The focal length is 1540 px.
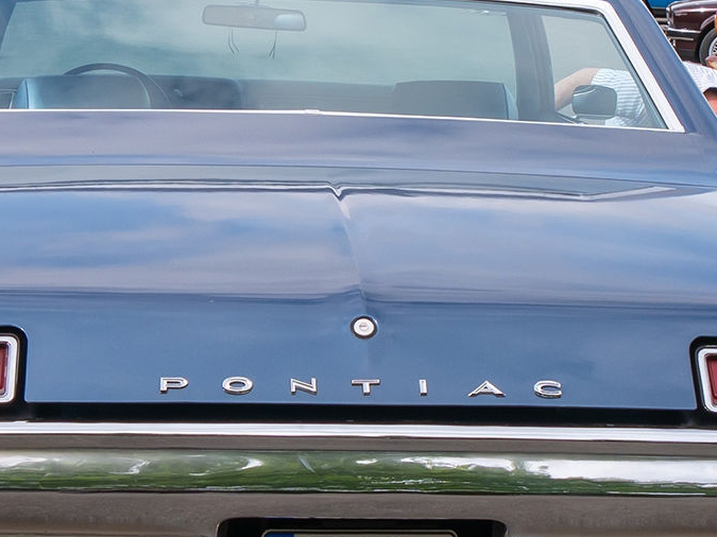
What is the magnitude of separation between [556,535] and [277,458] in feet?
1.37

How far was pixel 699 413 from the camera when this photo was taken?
2.29 m

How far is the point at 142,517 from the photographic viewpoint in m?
2.18

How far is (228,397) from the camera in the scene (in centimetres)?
218

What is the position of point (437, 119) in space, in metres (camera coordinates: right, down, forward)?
(0.17, -0.32, 3.29)

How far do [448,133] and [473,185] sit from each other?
0.37m

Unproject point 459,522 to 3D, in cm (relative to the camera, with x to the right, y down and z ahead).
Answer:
(15, 37, 227)

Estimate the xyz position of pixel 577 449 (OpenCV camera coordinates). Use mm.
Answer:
(313, 259, 2231)

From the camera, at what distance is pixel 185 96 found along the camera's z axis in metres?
3.37

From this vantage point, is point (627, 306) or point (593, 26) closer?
point (627, 306)

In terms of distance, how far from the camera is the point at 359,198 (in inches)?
106

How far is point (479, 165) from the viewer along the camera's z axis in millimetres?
3060

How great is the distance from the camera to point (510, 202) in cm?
276

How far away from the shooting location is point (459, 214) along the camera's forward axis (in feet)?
8.64

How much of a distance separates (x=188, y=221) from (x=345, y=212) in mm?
267

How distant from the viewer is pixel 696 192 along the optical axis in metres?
3.02

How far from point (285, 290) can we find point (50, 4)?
1406 millimetres

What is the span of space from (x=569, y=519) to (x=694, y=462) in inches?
8.0

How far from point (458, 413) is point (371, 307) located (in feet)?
0.65

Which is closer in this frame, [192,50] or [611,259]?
[611,259]
